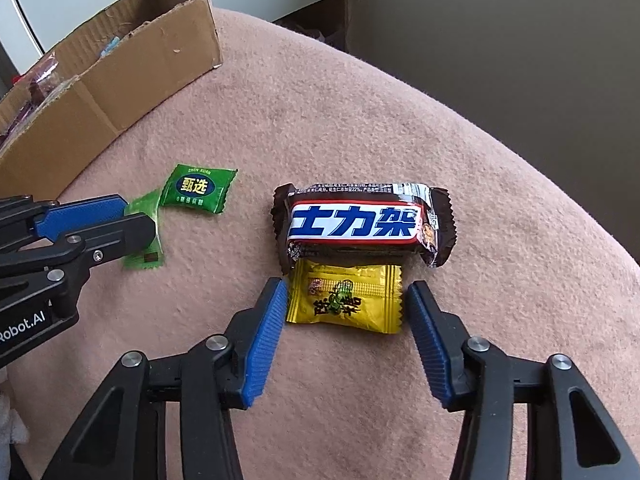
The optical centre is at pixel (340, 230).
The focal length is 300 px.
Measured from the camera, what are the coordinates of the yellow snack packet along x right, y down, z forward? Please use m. (0.007, 0.033, 0.112)
